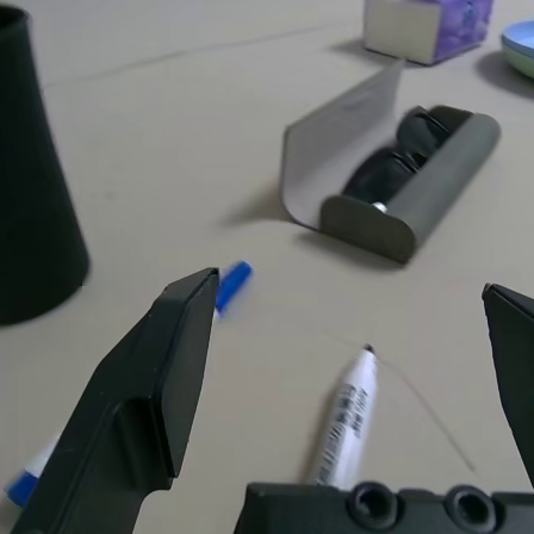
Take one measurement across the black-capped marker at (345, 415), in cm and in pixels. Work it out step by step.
Physical size ≈ 1.4 cm
Edge pixels: (332, 411), (368, 423)
Apparent size = √((368 - 332)² + (423 - 411)²) = 38 px
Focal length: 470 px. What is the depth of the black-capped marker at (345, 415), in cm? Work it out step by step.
Depth = focal length · physical size / apparent size = 470 · 1.4 / 38 = 17.3 cm
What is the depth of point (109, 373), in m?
0.082
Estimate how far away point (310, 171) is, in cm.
28.9
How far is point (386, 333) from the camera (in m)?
0.211
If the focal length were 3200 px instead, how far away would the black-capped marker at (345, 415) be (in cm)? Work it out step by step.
Depth = focal length · physical size / apparent size = 3200 · 1.4 / 38 = 117.9 cm
